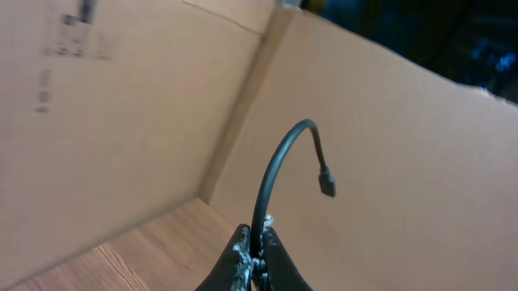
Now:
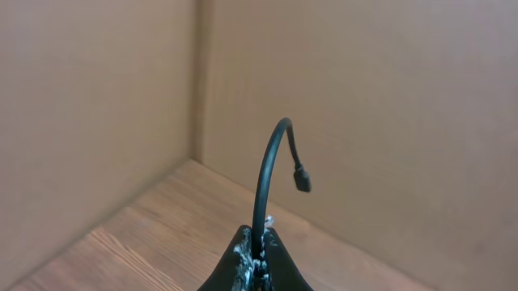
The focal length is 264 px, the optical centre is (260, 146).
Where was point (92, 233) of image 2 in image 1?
[99, 247]
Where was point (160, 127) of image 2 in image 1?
[187, 163]
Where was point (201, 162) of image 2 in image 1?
[207, 202]
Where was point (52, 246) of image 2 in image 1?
[63, 251]
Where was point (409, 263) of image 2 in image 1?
out of view
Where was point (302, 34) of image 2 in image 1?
[331, 119]
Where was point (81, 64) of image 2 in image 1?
[158, 100]
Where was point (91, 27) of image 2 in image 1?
[177, 75]
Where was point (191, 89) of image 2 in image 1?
[220, 136]
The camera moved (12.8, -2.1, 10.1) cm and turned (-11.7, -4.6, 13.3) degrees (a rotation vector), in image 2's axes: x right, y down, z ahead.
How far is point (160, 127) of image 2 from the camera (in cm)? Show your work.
Same point in image 1: (187, 163)
Lens distortion: small
Corrected for the turn = (187, 163) rotated by (11.7, 4.6, -13.3) degrees = (209, 123)
Parallax in x = 209 - 160 = 49 px
Pixels from centre = 209 - 260 = -51 px
Depth = (focal length * move right - pixels from centre * move ahead) / parallax = (264 * 12.8 - (-51) * 10.1) / 49 = (3379.2 - (-515.1)) / 49 = 3894.3 / 49 = 79.5 cm
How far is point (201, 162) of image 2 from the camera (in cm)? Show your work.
Same point in image 1: (207, 202)
Lens distortion: small
Corrected for the turn = (207, 202) rotated by (11.7, 4.6, -13.3) degrees = (237, 155)
Parallax in x = 237 - 201 = 36 px
Pixels from centre = 237 - 260 = -23 px
Depth = (focal length * move right - pixels from centre * move ahead) / parallax = (264 * 12.8 - (-23) * 10.1) / 36 = (3379.2 - (-232.3)) / 36 = 3611.5 / 36 = 100.3 cm
